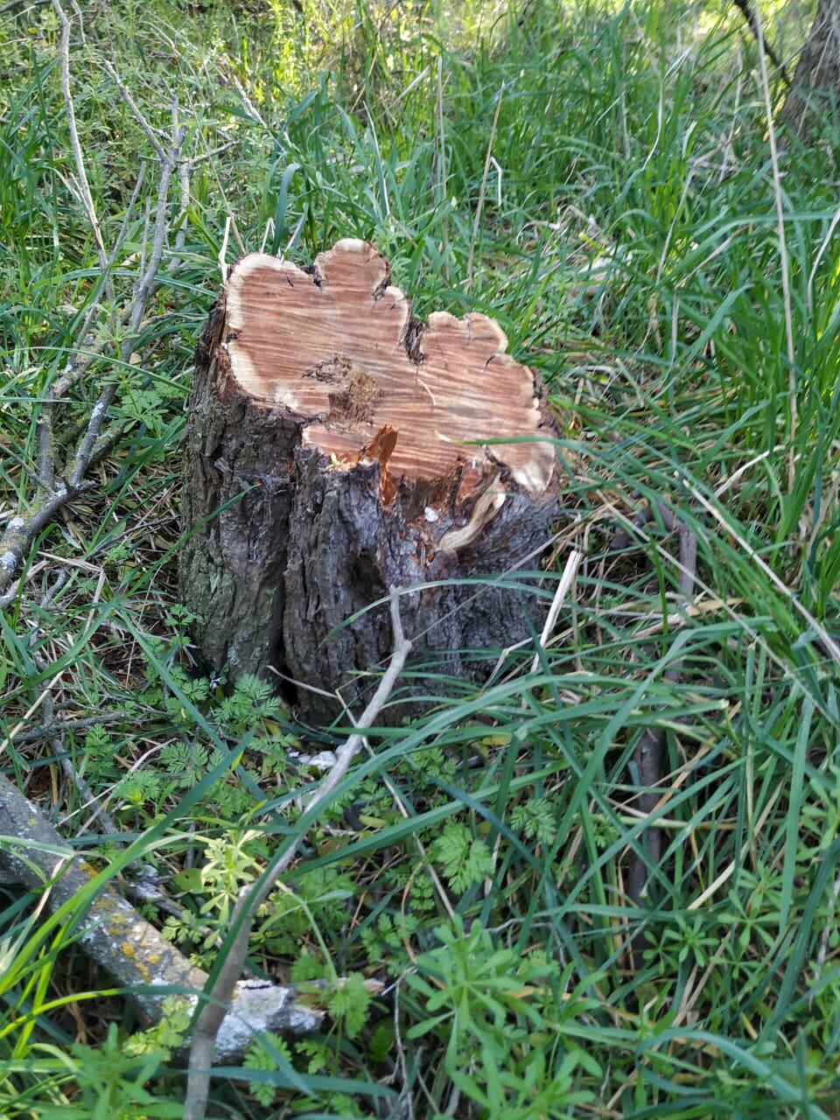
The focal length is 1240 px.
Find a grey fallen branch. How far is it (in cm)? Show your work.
Position in the image: (653, 734)
Edge pixels: (636, 969), (670, 512)
Span in pixels = √((670 − 636)² + (969 − 512)²) = 458 px
True span ≈ 38.0 cm
Distance = focal length × true span / span in pixels = 1240 × 38.0 / 458 = 102.9 cm
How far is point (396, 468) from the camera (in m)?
1.06
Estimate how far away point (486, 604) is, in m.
1.09
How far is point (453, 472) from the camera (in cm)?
105.8
